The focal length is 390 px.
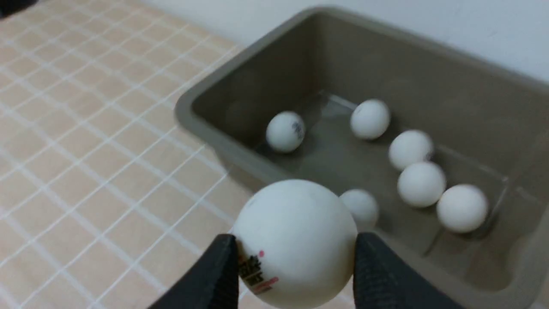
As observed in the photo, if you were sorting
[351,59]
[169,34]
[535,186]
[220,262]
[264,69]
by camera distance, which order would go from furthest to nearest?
1. [169,34]
2. [351,59]
3. [264,69]
4. [535,186]
5. [220,262]

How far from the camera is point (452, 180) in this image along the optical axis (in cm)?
39.2

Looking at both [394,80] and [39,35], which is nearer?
[394,80]

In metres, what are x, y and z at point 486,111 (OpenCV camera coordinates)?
(0.194, -0.047, 0.372)

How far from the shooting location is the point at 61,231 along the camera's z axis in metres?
0.365

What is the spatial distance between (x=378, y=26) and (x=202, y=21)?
0.975 ft

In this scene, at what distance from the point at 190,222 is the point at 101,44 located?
1.143 feet

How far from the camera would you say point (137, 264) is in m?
0.343

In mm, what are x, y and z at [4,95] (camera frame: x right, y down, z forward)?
(-353, -84, 495)

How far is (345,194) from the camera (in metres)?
0.344

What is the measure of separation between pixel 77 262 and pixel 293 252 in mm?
307

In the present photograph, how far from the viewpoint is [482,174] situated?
396 millimetres

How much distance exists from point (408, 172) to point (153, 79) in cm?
34.4

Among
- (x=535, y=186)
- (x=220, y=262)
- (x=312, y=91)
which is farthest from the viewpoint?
(x=312, y=91)

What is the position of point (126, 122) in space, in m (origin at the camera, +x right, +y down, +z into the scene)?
(-0.184, -0.045, 0.459)

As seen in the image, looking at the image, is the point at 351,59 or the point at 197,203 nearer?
the point at 197,203

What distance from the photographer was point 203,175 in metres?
0.406

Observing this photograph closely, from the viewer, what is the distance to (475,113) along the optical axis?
1.248 feet

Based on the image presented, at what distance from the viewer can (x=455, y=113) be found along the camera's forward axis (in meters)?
0.393

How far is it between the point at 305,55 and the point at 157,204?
0.764 feet

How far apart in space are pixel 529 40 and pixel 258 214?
343mm

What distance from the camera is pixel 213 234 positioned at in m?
0.361
